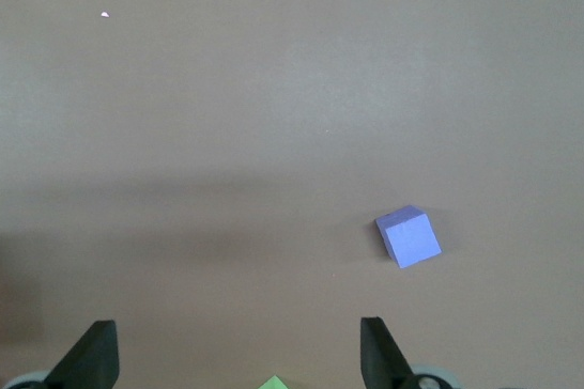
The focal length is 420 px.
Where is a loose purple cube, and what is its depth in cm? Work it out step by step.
Position in the image: (409, 237)
Opposite edges: (397, 209), (419, 261)
Apparent span = sqrt((419 - 397)^2 + (261 - 209)^2) = 56 px
Actual span ≈ 7.6 cm
Distance from the camera = focal length * actual span / apparent span = 420 * 7.6 / 56 = 57.0 cm
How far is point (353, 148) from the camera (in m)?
0.595
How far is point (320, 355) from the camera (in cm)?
63.2
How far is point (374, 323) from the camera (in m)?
0.142
